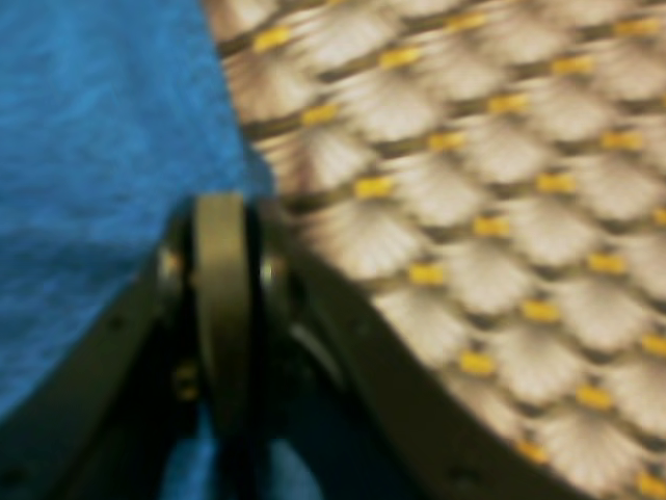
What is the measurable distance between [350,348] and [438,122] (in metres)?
0.110

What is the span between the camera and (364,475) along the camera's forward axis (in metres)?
0.071

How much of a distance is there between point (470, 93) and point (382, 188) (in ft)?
0.138

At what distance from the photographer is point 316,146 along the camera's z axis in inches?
6.28

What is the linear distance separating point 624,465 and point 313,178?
0.114 meters

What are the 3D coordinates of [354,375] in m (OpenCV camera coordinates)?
(0.002, 0.016, 0.073)

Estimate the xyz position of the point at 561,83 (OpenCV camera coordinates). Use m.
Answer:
(0.068, -0.050, 0.189)

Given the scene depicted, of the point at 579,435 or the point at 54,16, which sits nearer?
the point at 54,16

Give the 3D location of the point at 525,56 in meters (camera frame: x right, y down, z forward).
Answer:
(0.057, -0.058, 0.187)

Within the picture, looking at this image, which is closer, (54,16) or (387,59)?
(54,16)

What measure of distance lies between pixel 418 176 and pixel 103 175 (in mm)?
86

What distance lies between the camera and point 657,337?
0.176m

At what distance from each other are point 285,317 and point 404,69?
10.9cm

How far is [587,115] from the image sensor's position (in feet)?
0.618

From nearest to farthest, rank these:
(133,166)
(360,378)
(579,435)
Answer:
(360,378)
(133,166)
(579,435)

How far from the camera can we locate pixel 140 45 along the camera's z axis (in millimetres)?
140

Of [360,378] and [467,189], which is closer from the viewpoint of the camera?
[360,378]

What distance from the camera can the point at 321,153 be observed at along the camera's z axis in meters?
0.160

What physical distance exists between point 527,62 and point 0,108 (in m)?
0.152

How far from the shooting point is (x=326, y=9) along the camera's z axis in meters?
0.171

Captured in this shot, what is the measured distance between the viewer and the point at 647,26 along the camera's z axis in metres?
0.204

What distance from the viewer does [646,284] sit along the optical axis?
18.0cm

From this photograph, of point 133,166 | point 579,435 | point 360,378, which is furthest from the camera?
point 579,435
